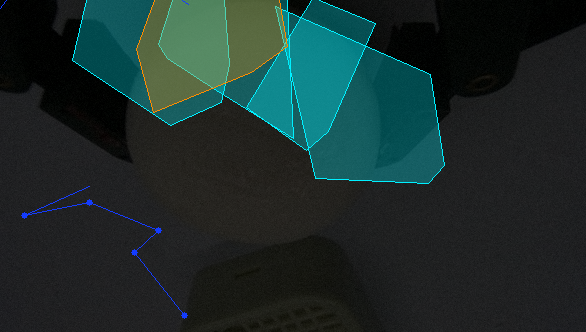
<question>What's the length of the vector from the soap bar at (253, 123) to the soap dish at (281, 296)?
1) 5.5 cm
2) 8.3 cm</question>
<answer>2</answer>
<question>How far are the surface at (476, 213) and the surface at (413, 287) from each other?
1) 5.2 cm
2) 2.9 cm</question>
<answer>1</answer>
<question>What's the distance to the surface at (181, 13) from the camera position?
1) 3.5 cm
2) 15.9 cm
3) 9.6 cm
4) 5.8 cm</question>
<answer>3</answer>
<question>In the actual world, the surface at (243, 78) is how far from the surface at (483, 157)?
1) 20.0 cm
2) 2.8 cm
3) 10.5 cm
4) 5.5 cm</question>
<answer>3</answer>
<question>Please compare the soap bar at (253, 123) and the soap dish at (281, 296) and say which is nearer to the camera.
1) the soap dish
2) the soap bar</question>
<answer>2</answer>
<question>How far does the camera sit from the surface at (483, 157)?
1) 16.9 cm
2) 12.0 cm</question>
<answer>2</answer>
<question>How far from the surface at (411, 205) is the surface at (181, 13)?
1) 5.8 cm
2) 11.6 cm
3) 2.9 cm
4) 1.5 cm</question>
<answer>2</answer>
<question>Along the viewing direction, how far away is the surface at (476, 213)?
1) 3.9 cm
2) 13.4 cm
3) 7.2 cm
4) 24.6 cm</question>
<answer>2</answer>
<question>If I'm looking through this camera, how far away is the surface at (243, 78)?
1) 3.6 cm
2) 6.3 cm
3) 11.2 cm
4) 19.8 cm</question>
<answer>2</answer>
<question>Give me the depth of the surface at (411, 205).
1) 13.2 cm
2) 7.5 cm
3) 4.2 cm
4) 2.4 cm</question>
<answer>1</answer>
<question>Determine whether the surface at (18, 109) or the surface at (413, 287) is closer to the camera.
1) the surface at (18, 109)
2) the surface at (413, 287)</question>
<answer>1</answer>
